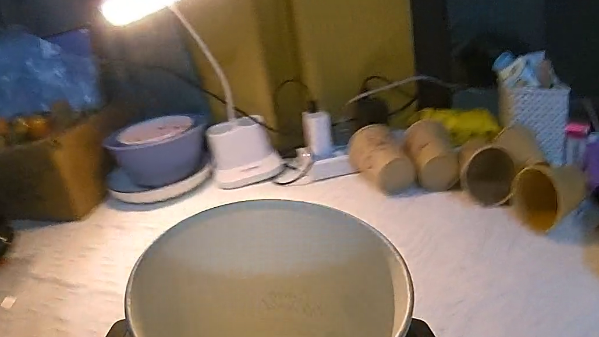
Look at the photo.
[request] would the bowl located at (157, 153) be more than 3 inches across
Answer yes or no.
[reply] Yes.
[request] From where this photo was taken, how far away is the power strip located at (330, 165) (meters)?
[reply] 0.491
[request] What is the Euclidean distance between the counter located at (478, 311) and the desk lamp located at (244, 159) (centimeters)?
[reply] 39.5
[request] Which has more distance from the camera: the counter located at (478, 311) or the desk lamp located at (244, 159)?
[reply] desk lamp
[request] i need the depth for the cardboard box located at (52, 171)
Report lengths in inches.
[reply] 17.2
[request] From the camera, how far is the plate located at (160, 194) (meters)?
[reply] 0.490
